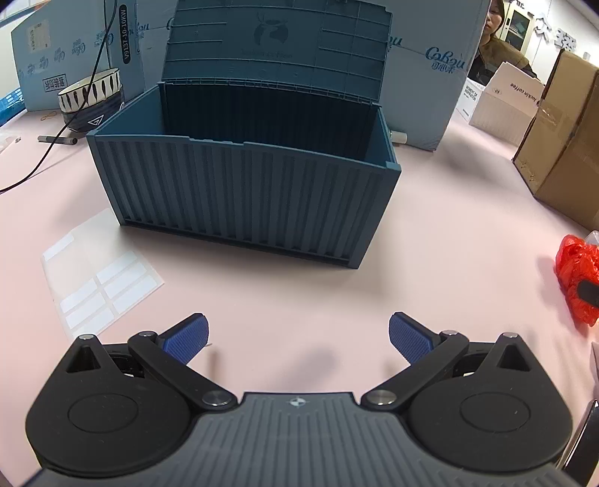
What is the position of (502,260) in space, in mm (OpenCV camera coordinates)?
(223, 12, 245)

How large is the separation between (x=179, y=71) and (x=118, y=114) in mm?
79

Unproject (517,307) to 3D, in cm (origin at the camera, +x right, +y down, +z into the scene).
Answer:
(21.6, 5.7, 20.8)

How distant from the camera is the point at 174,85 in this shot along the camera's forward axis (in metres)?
0.215

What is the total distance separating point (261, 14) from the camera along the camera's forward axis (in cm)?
18.4

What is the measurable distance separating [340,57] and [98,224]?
0.268m

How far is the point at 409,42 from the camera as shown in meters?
0.251

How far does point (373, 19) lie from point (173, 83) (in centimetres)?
19.6

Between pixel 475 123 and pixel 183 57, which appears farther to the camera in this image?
pixel 475 123

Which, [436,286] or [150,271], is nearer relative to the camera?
[150,271]

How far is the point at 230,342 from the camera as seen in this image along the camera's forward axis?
0.169 m

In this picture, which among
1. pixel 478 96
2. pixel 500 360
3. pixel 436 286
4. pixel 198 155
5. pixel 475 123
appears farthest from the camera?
pixel 475 123

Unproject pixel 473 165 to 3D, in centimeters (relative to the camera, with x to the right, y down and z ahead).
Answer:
(28.1, -13.5, 37.1)

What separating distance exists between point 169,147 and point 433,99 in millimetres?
330

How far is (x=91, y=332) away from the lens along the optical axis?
0.504 feet

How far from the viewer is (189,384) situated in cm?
6.5

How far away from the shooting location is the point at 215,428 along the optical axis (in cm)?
4.9

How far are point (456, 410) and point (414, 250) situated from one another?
0.669 ft

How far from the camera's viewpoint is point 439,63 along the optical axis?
26.0 centimetres

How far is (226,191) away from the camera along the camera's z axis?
177 millimetres

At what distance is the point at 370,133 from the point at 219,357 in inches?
8.69

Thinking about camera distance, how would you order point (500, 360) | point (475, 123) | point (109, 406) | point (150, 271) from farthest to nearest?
point (475, 123) → point (150, 271) → point (500, 360) → point (109, 406)
